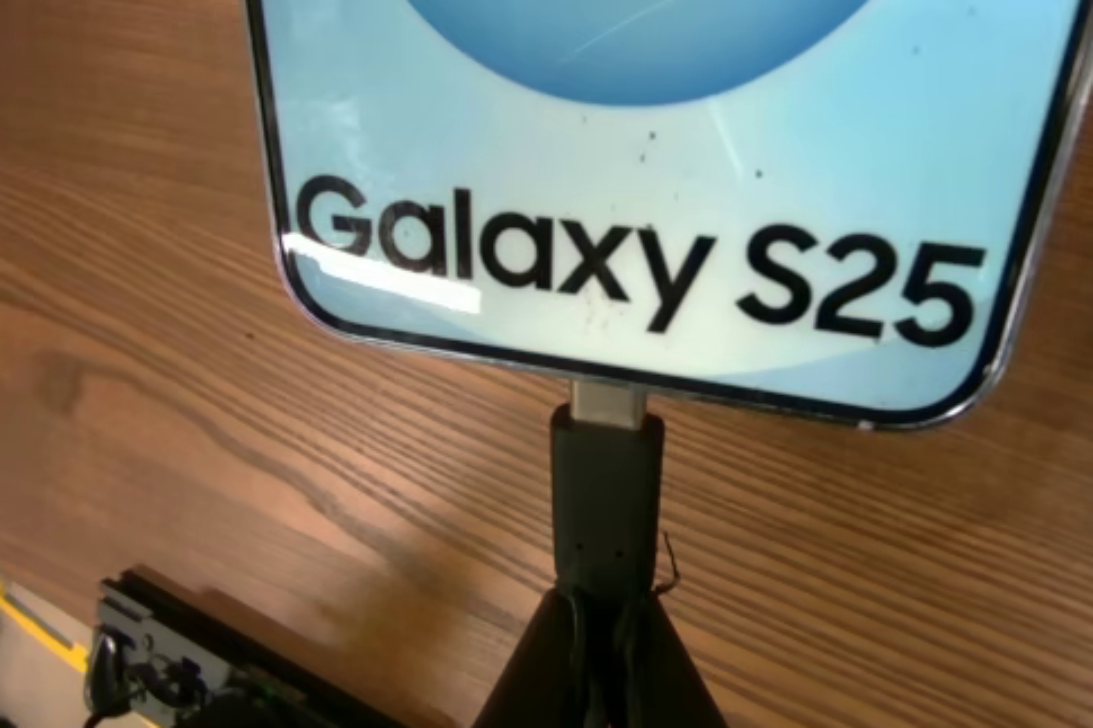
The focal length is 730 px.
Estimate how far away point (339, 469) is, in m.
0.41
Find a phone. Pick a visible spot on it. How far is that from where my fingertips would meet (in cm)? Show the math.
Where the fingertips would meet: pixel (601, 623), depth: about 9.5 cm
Phone: pixel (668, 172), depth: about 6.1 cm
Forward = object depth - fingertip depth = 6.1 - 9.5 = -3.4 cm
Right of the fingertips: about 0.6 cm
Down from the fingertips: about -5.0 cm
Total distance = sqrt(forward^2 + right^2 + down^2) = sqrt((-3.4)^2 + 0.6^2 + (-5.0)^2) = 6.1 cm
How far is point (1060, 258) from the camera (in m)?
0.28
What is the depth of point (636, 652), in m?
0.07
